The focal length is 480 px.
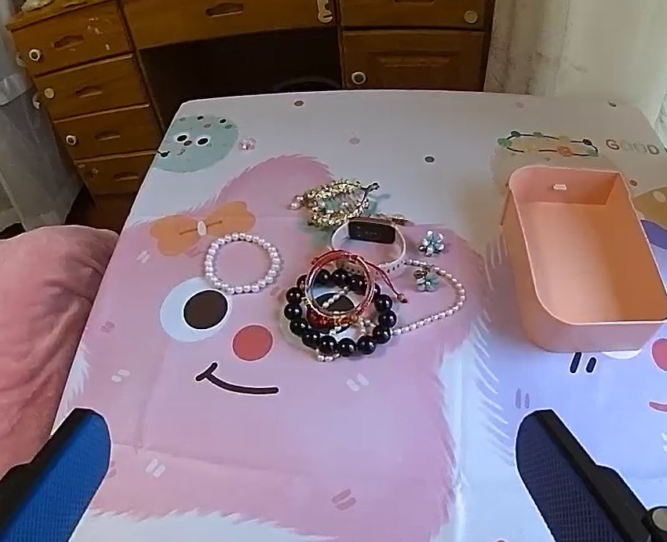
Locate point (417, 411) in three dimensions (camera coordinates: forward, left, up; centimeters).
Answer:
(34.9, -6.3, -10.5)

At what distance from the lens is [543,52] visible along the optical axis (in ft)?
2.23

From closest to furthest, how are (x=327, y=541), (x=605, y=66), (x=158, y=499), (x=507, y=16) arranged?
(x=327, y=541) → (x=158, y=499) → (x=605, y=66) → (x=507, y=16)

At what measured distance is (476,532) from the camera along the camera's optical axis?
0.29 m

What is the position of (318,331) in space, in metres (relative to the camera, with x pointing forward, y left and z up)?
(0.390, 0.012, -0.049)

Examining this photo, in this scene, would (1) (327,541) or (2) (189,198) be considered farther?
(2) (189,198)

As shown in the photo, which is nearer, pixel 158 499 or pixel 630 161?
pixel 158 499

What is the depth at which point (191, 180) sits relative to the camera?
1.736ft

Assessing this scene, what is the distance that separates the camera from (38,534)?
0.226 feet

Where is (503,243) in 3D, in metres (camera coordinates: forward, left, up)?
(0.441, -0.162, 0.027)

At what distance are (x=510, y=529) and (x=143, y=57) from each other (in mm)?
1199

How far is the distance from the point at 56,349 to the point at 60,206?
95.5 cm

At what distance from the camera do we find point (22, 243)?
2.187 feet

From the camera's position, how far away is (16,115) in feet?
3.63

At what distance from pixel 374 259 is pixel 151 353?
0.22 metres

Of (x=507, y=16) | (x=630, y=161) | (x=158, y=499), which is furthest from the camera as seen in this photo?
(x=507, y=16)

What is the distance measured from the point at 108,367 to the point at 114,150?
106.4cm

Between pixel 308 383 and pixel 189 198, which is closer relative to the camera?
pixel 308 383

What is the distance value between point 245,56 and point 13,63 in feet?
2.22

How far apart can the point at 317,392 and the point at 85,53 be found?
1.09m

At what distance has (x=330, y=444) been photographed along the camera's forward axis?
339 mm

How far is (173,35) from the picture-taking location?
39.09 inches

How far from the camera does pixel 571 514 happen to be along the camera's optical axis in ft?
0.27
